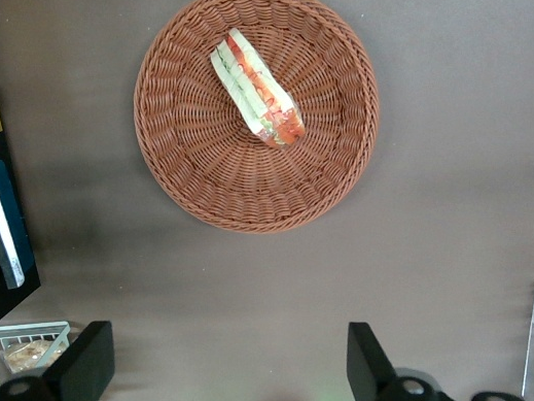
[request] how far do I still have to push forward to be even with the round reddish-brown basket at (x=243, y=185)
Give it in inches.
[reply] 15.3 inches
